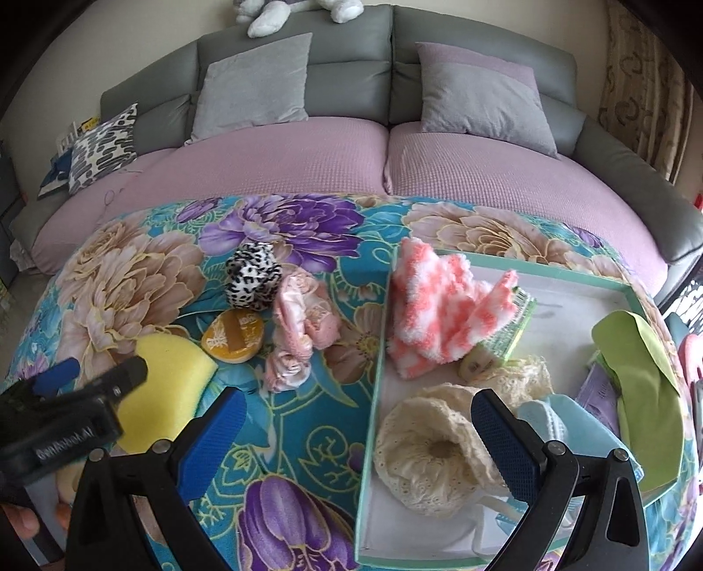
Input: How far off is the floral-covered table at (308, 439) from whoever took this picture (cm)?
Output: Maybe 16.1 cm.
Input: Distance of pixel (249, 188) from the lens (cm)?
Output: It's about 38.2 cm away.
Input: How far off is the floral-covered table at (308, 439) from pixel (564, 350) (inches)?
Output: It comes to 8.7 in.
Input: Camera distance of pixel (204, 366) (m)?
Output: Its depth is about 0.166 m.
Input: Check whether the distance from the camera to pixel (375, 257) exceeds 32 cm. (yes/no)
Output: No
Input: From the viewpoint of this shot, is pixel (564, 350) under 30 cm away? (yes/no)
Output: Yes
